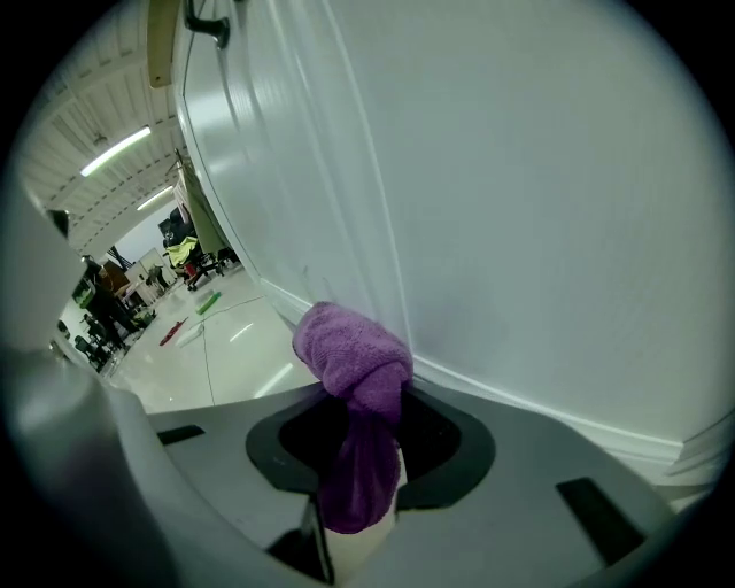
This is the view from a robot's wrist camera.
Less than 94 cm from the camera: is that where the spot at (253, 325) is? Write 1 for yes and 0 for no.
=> 1
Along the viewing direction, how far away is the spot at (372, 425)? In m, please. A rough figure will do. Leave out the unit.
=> 0.08
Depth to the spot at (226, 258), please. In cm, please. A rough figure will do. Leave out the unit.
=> 168
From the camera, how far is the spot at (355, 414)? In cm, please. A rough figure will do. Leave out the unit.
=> 9
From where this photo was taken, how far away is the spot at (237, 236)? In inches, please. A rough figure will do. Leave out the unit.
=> 9
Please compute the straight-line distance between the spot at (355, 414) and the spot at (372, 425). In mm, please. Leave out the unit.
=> 12
